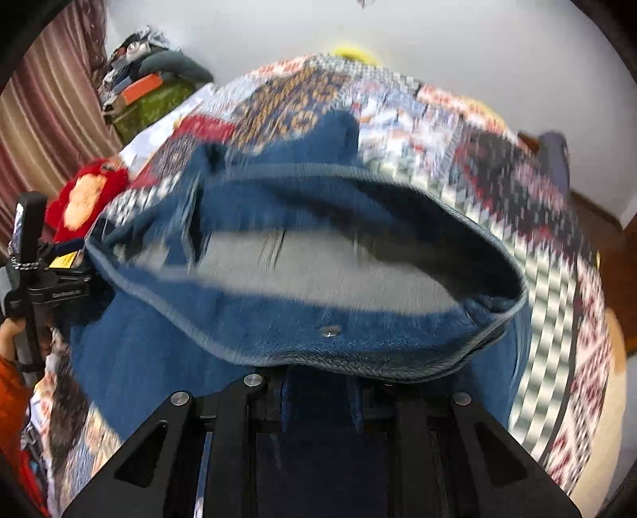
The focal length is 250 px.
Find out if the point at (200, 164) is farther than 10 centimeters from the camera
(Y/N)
Y.
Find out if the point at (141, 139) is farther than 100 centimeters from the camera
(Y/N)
N.
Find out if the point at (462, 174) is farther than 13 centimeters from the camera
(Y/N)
Y.
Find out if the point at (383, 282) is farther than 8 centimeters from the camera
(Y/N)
Y.
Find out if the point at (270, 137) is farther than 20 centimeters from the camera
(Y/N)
Y.
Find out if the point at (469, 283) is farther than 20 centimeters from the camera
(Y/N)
N.
